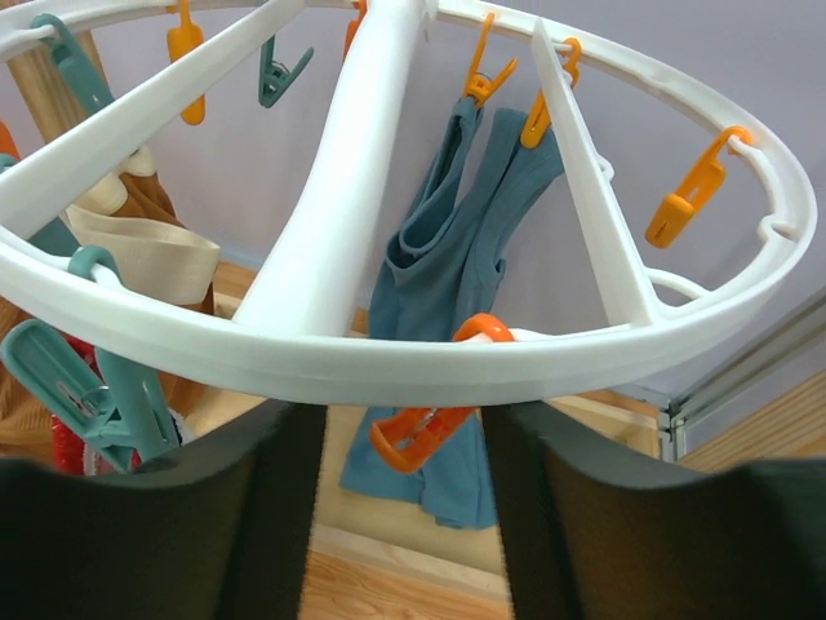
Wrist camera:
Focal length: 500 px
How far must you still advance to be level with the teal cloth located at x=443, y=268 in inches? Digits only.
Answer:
9.5
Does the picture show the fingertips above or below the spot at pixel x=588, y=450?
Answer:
above
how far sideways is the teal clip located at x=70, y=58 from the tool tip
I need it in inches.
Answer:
5.3 left
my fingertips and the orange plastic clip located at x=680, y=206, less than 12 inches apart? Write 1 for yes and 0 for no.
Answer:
1
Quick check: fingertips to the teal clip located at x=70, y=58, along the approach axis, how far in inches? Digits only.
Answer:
4.9
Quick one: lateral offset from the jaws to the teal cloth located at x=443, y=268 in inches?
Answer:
1.3 right
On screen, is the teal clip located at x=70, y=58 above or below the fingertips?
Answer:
above
